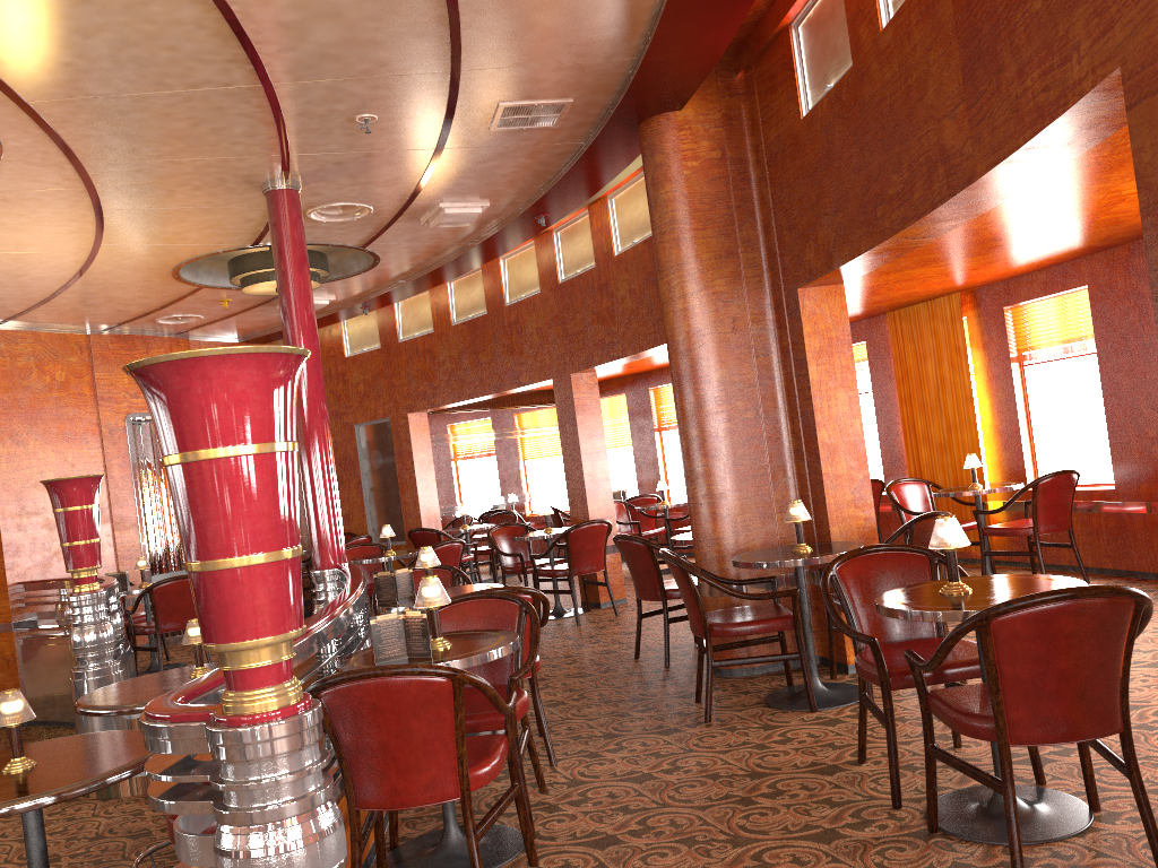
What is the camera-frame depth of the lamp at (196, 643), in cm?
456.9
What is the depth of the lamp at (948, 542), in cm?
326.7
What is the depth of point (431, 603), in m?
3.439
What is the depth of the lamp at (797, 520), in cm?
493.1
